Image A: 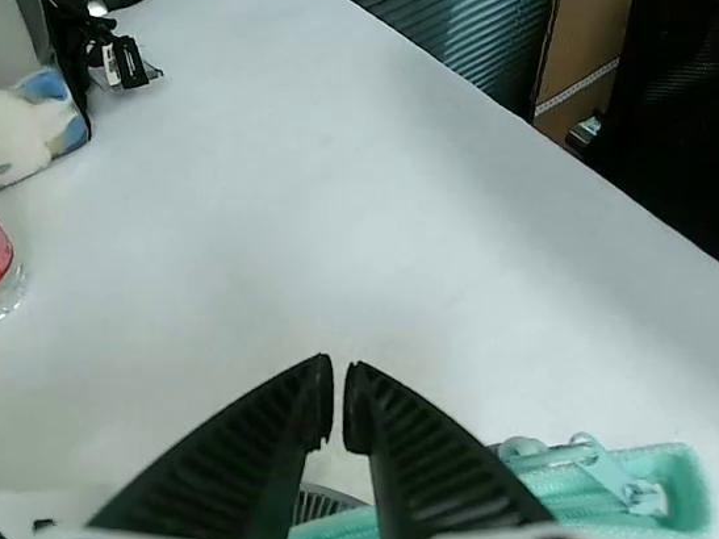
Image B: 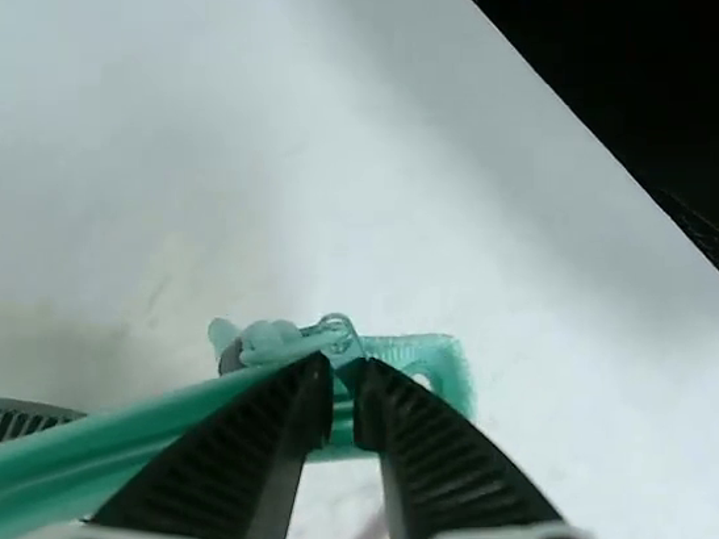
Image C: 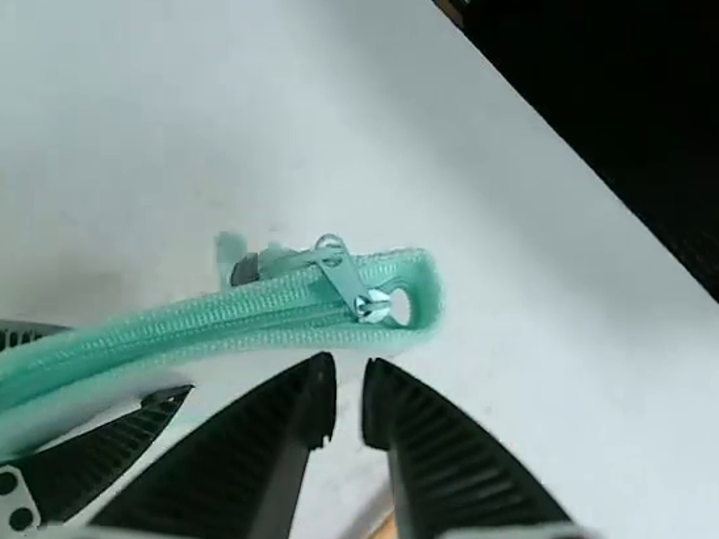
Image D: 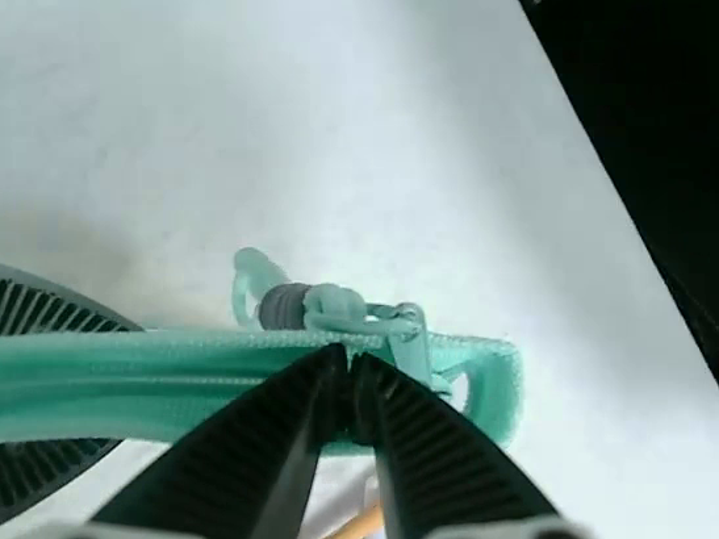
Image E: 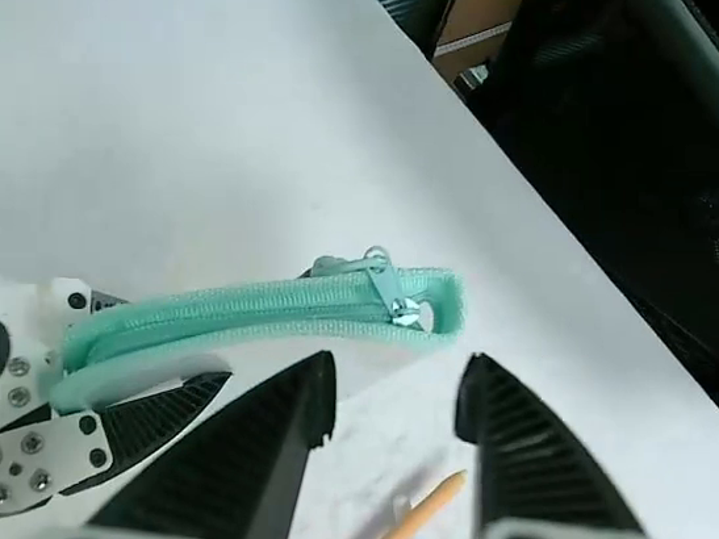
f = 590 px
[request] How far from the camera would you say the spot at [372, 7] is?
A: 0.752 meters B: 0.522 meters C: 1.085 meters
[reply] B
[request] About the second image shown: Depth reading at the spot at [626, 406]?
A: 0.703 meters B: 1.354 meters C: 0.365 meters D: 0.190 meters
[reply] C
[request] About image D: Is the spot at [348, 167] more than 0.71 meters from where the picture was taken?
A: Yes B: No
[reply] B
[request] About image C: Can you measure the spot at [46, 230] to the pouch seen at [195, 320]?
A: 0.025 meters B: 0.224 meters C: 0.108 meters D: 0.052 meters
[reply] B
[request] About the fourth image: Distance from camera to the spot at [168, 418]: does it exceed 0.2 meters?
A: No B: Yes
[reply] A
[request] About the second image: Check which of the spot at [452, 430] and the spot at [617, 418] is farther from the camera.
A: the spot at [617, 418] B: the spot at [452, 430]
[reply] A
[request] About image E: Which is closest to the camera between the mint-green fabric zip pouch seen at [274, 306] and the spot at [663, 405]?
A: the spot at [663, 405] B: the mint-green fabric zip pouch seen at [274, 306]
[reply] B
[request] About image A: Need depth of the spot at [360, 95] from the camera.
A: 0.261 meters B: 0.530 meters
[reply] B
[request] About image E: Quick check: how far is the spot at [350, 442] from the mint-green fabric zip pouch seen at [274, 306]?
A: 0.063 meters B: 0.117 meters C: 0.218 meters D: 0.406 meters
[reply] C
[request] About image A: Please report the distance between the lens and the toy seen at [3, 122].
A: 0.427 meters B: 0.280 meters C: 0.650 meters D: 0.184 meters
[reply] A
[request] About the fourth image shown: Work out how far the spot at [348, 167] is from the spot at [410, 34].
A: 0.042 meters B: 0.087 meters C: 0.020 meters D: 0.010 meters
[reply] B
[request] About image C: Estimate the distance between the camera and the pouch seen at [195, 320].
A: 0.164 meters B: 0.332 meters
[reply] A
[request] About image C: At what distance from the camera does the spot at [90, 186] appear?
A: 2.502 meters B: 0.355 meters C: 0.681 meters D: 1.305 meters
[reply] B
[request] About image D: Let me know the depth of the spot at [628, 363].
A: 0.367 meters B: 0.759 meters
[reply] A
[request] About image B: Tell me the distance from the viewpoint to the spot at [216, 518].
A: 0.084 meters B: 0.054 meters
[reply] A
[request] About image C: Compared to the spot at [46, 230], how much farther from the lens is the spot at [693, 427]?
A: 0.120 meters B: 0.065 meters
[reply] B
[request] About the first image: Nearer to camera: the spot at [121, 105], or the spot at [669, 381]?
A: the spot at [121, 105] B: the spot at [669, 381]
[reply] B
